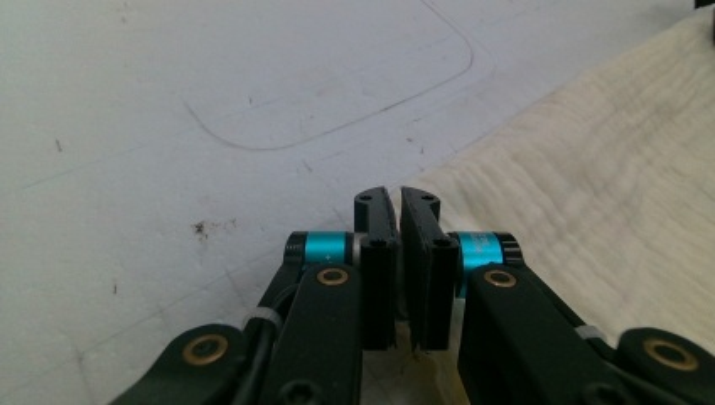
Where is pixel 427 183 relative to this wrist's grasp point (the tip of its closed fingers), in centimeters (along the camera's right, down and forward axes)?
(1.3, -1.4, 0.7)

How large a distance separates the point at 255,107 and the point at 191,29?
5.5cm

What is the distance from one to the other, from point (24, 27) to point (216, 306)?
14.3 centimetres

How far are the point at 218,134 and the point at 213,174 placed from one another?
0.061 feet

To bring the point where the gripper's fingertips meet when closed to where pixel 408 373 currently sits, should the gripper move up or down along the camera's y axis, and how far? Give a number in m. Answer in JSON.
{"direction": "down", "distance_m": 0.040}

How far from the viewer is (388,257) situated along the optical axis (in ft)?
0.252

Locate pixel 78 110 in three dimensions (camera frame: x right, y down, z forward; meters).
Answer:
(-0.100, -0.033, 0.130)

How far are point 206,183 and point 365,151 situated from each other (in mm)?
59

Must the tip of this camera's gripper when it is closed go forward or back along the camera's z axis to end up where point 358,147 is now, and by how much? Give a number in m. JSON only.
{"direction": "forward", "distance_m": 0.029}

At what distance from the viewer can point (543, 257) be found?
4.34 inches

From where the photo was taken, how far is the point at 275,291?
0.074 metres

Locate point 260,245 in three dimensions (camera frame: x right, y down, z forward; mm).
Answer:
(-30, 13, 115)

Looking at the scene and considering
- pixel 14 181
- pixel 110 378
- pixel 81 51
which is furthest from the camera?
pixel 81 51

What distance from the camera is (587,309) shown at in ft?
0.333

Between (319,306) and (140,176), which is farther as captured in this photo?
(140,176)

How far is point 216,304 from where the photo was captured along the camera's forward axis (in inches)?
4.05

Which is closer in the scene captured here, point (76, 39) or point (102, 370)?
point (102, 370)

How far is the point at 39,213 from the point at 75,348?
0.044 m

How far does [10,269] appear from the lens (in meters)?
0.098

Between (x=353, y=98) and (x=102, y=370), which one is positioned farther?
(x=353, y=98)

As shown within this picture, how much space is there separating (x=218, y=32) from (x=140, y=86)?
46 millimetres

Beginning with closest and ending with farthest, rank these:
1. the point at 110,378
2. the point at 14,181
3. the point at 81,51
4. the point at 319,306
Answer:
the point at 319,306 → the point at 110,378 → the point at 14,181 → the point at 81,51

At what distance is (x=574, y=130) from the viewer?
14.7cm

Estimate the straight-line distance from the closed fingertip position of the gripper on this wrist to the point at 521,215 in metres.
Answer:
0.042

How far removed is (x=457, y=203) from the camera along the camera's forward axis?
114 mm

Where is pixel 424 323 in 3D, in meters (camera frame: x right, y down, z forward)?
(0.014, 0.026, 0.079)

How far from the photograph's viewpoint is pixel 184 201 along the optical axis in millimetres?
118
